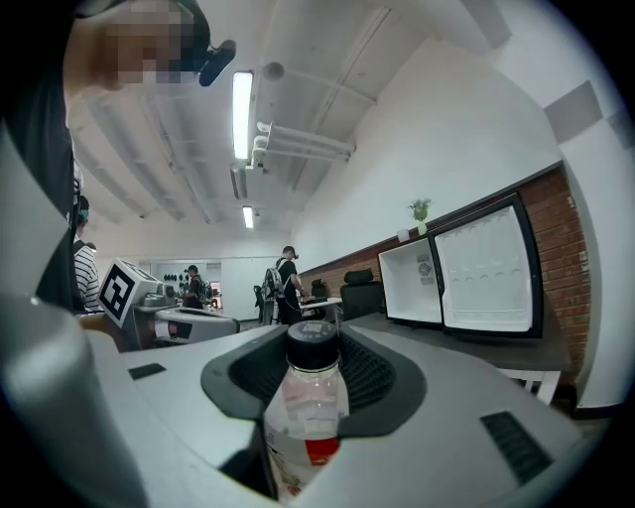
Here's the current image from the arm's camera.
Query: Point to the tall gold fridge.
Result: I can't find the tall gold fridge in this picture.
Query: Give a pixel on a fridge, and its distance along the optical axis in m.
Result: column 418, row 282, 0.90 metres
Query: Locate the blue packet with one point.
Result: No blue packet in view, so I can't say.
